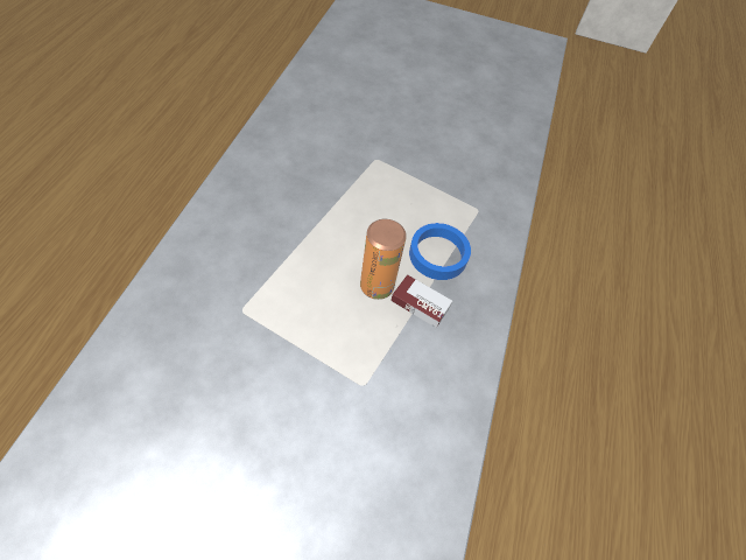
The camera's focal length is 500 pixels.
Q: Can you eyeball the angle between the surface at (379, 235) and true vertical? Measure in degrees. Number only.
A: 89
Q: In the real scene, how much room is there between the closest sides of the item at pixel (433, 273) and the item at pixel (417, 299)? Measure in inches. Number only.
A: 1.1
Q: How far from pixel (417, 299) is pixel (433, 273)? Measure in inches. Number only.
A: 2.3
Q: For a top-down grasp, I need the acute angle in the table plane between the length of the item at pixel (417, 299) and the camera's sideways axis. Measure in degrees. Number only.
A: 33
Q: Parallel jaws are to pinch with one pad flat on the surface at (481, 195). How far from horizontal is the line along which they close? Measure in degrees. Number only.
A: 90
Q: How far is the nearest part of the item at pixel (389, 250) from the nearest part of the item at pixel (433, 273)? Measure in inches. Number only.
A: 1.8
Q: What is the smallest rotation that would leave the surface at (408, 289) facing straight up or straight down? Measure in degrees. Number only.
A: 0
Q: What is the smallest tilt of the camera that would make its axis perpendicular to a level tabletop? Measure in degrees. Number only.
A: 33
